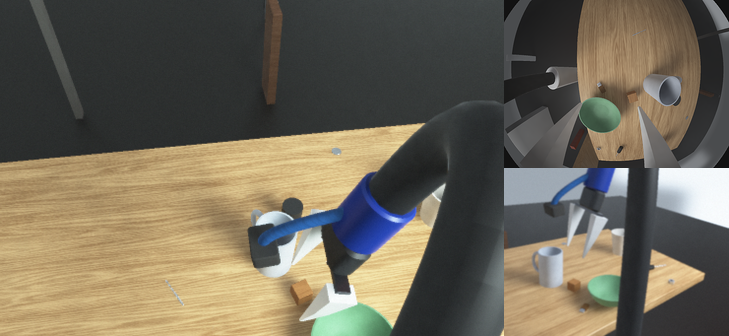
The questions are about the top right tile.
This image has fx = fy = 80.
**How much more distant than the mug at (666, 88) is the screwdriver at (620, 150) in centimetres?**
7.7

**how far apart the cube at (632, 96) and the bowl at (599, 115)
(in centimetres)**
13.8

**Quick one: depth of the cube at (632, 96) in centimetres?**
23.4

**dist the nut at (598, 148) to the plug at (601, 87) in centimetres?**
31.6

**What depth would a depth sensor at the camera report for the surface at (550, 33) in centimetres?**
100.4

**Looking at this photo, is the nut at (598, 148) or the surface at (617, 10) farther from where the picture was taken?**
nut at (598, 148)

